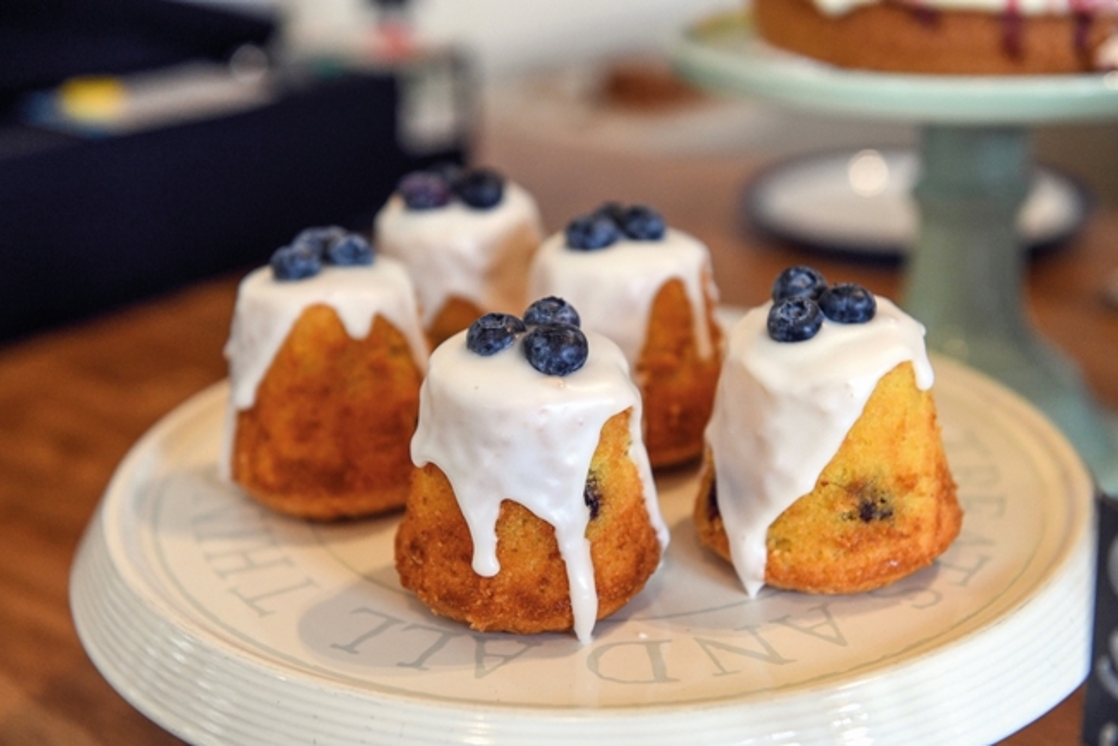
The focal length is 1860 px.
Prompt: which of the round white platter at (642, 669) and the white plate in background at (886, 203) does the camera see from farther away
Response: white plate in background

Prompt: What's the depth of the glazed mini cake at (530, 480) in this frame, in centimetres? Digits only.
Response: 47.5

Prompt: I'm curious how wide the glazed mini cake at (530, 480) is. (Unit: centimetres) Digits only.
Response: 6.1

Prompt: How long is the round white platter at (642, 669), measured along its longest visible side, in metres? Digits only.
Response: 0.259

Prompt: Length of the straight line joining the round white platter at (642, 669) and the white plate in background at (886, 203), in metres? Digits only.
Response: 0.503

